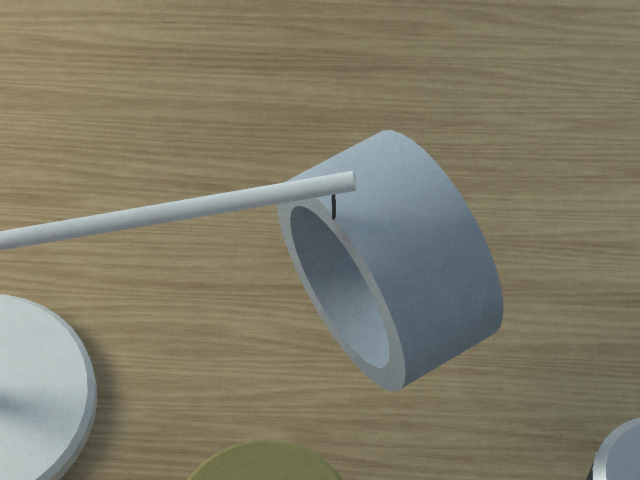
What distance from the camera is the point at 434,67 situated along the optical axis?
2.530 ft

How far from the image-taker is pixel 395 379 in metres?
0.554

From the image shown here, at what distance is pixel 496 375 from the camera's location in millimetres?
666

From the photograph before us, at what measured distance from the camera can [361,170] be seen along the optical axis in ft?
1.767

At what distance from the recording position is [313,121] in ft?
2.465

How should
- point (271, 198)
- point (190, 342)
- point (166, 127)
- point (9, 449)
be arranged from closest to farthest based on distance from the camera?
point (271, 198), point (9, 449), point (190, 342), point (166, 127)

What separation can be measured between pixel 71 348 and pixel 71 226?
152mm

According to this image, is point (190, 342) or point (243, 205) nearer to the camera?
point (243, 205)

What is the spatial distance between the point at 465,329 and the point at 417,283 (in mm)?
35

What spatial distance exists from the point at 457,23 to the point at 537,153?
0.101 meters

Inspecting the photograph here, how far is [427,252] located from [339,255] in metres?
0.087

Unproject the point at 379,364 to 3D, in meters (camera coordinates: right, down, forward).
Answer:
(0.025, 0.052, 0.571)

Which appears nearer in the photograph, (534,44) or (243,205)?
(243,205)

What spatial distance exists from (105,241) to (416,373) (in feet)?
0.756

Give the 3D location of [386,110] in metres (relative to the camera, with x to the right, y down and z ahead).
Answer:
(0.037, -0.072, 0.755)

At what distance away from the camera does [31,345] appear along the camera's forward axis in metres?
0.662

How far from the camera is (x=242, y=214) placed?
2.358 feet

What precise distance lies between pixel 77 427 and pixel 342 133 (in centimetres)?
22.2

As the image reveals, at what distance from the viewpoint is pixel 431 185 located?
1.740ft

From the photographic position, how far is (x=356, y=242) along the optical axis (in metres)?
0.518

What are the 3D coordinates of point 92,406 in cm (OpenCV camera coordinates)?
(-10.9, 7.9, 64.7)

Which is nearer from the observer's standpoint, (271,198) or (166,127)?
(271,198)

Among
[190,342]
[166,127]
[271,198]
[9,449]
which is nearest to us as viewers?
[271,198]
